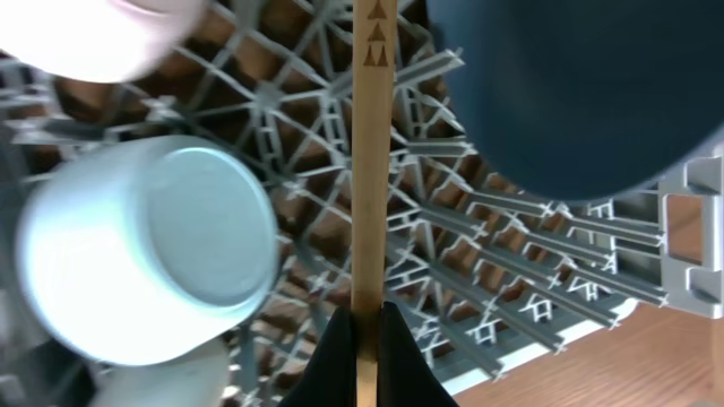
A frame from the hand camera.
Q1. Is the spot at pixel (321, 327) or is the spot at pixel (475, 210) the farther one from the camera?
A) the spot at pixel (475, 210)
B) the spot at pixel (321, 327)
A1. A

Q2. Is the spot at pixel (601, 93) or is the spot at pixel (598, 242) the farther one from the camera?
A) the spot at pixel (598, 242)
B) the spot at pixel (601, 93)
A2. A

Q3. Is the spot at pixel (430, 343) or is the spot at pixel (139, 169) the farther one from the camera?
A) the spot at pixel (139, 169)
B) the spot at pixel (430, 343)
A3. B

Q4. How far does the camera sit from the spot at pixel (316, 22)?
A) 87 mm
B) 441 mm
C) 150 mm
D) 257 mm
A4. D

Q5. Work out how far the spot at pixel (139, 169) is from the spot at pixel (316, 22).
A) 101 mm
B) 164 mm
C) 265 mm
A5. B

